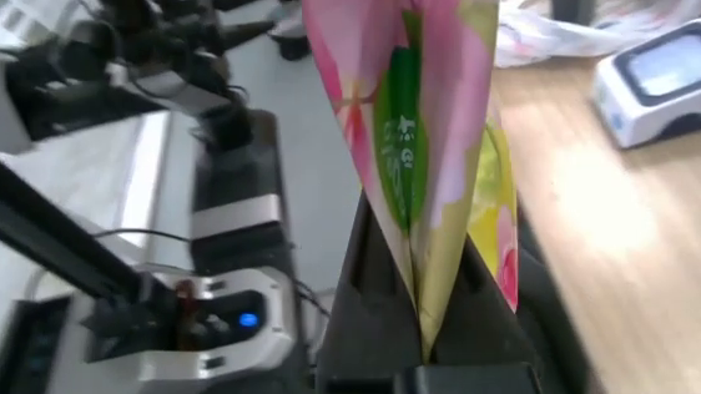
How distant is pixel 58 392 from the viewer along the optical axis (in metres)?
0.437

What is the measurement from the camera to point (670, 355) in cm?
32.2

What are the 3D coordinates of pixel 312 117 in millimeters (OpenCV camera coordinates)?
(-177, -369, 1885)

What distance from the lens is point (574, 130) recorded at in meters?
0.479

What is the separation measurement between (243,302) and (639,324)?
1.339 ft

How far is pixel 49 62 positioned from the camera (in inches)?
20.61

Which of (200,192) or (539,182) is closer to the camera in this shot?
(539,182)

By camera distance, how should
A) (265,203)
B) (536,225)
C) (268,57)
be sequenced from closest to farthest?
(536,225), (265,203), (268,57)

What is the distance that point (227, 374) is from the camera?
45.0cm

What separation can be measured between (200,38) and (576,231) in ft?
1.672

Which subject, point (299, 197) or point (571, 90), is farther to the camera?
point (299, 197)

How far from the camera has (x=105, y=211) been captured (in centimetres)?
209.5

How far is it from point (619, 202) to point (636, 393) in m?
0.184

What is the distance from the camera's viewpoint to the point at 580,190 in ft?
1.418

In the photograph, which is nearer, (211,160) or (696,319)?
(696,319)

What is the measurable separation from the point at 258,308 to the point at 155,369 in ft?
0.405

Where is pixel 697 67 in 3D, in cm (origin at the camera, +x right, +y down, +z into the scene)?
(34.2, -12.7, 38.8)

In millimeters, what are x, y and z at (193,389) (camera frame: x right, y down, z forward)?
(-171, 210, 447)

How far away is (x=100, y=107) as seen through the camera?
0.576 meters

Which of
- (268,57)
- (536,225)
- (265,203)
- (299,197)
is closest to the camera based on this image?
(536,225)

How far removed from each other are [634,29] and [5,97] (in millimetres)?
834

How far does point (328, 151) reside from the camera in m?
1.722

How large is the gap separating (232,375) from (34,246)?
0.237 meters
